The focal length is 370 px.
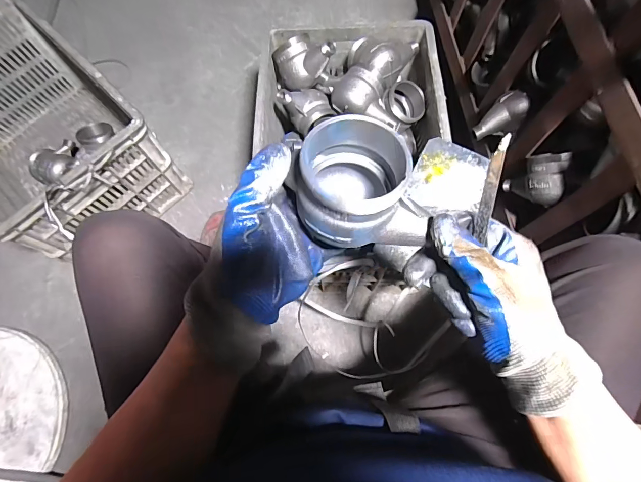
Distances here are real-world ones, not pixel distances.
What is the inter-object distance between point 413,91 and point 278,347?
0.574 m

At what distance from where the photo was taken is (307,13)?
3.354 feet

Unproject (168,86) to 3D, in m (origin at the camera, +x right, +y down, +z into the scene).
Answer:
(-0.394, -0.399, 0.947)

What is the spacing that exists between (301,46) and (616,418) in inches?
25.95

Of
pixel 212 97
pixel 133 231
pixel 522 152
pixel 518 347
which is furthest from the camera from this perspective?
pixel 212 97

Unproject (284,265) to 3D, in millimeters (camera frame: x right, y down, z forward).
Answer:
(-28, 19, 284)

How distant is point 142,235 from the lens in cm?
38.5

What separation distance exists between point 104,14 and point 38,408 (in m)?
1.000

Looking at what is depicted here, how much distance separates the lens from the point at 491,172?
0.260 m

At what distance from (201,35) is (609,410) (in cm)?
114.0

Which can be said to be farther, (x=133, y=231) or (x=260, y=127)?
(x=260, y=127)

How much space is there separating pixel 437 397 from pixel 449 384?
0.064 ft

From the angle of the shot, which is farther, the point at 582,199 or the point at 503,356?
the point at 582,199

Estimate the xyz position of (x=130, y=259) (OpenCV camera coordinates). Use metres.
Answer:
(-0.192, 0.019, 0.369)

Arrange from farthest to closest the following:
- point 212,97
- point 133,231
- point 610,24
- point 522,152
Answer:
point 212,97
point 522,152
point 610,24
point 133,231

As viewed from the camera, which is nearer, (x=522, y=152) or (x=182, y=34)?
(x=522, y=152)

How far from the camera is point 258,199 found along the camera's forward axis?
26.2 cm

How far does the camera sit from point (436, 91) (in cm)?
63.0

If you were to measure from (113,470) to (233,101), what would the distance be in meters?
0.867

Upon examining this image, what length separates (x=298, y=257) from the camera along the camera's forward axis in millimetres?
293

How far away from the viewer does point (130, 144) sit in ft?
2.098

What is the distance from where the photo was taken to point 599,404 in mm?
253

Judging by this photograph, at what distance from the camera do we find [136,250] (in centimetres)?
37.6
